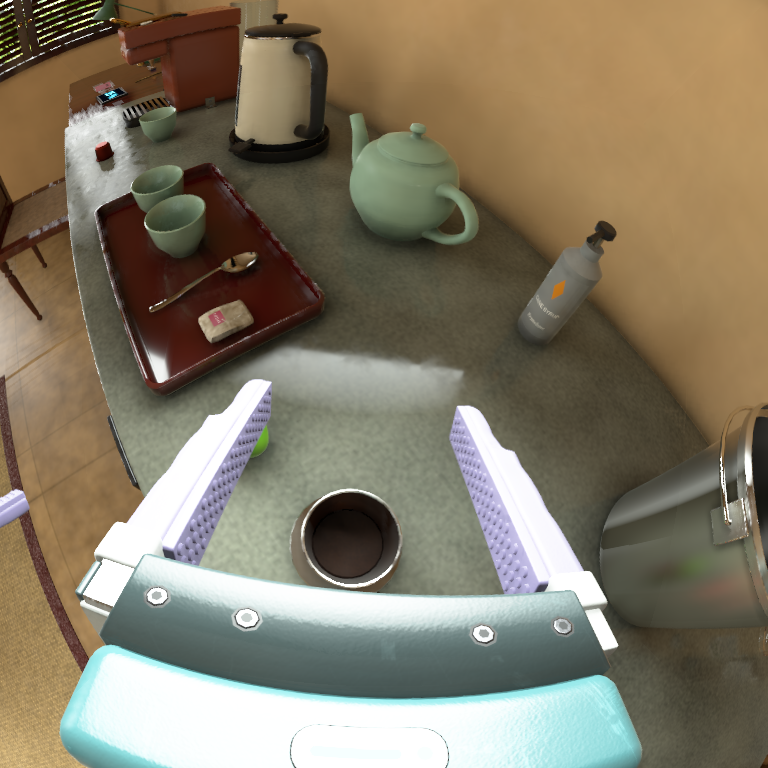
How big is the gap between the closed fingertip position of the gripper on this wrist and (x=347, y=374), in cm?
20.6

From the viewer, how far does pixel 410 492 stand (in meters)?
0.324

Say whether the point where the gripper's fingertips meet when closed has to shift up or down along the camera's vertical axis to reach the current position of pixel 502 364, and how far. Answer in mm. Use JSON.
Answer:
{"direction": "up", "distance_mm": 33}

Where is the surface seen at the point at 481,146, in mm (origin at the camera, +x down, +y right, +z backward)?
(-369, 152, -507)

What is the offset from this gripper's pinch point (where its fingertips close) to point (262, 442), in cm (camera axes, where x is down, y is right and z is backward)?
(3.5, -8.8, -12.7)

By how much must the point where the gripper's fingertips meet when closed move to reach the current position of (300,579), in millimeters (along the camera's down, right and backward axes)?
(143, -57, -106)

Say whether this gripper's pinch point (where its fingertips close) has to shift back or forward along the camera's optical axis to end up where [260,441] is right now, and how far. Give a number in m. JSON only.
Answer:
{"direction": "forward", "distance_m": 0.125}

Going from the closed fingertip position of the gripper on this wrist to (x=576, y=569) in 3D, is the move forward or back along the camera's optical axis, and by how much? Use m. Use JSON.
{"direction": "back", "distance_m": 0.089}

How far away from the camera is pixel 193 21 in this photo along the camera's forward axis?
17.90 inches

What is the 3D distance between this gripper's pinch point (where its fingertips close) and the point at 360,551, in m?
0.158

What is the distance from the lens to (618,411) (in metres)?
0.405

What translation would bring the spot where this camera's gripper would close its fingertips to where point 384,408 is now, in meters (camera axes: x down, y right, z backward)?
(0.011, 0.010, -0.191)

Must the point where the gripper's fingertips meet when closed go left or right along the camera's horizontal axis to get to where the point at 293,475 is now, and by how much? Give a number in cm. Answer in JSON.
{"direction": "left", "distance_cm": 6.8}

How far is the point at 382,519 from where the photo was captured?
0.275m

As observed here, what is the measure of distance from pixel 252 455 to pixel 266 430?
24 mm

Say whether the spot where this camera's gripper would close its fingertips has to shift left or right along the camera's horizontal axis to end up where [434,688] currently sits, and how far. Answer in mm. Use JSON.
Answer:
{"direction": "right", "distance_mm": 16}

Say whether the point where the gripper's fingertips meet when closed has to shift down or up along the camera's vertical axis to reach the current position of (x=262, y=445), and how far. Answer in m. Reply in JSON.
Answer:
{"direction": "down", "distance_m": 0.037}

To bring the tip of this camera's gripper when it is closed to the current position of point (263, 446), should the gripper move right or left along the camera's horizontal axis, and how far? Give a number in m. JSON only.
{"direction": "left", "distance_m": 0.088}
